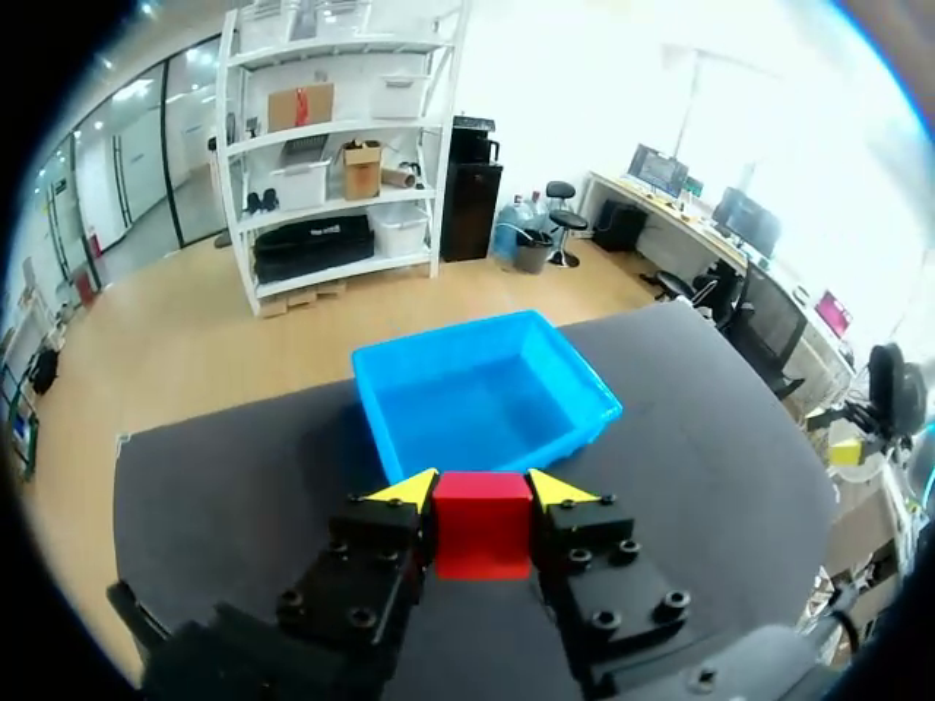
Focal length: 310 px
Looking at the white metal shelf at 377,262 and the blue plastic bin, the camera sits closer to the blue plastic bin.
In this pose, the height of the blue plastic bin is 7 cm.
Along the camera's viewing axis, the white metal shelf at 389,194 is 134 cm out.
